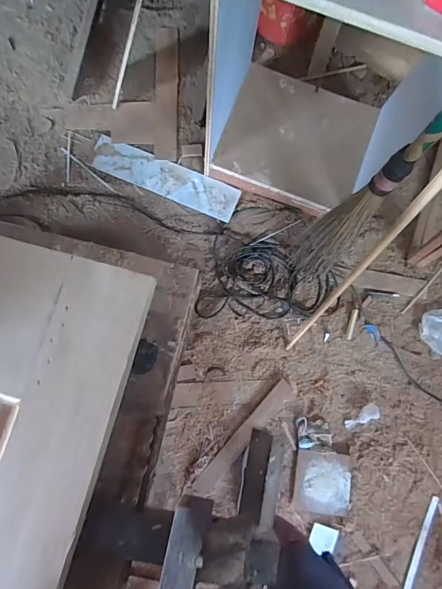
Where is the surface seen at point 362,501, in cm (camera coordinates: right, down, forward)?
(50.1, 73.7, 126.2)

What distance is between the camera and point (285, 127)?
4.536 feet

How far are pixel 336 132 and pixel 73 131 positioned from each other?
42.92 inches

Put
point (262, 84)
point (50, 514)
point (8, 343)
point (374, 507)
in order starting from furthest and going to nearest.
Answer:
point (262, 84) → point (374, 507) → point (8, 343) → point (50, 514)

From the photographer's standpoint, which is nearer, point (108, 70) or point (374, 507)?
point (374, 507)

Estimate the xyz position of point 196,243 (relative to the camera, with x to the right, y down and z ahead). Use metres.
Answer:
(-0.099, -0.202, 1.413)

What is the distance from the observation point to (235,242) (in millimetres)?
1416

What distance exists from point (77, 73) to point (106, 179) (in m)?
0.506

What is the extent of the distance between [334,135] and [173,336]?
128.1cm

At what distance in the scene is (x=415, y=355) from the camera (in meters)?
1.360

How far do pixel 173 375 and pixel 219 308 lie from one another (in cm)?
81.5

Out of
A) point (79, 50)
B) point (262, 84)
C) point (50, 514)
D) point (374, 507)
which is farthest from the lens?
point (79, 50)

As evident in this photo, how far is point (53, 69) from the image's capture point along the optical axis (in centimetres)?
154.2

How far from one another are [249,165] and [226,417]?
0.971 meters

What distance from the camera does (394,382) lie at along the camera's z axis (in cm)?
135.1

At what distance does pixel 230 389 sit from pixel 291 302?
400mm

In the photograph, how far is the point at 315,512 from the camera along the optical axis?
124.4 centimetres

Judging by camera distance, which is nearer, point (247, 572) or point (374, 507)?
point (247, 572)

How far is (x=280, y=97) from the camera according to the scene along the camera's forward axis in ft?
4.563

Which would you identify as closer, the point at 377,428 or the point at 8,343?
the point at 8,343

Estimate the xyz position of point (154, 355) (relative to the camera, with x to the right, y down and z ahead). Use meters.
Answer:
(-0.100, 0.092, 0.531)

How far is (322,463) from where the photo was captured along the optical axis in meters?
1.269

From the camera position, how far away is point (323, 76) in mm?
1547
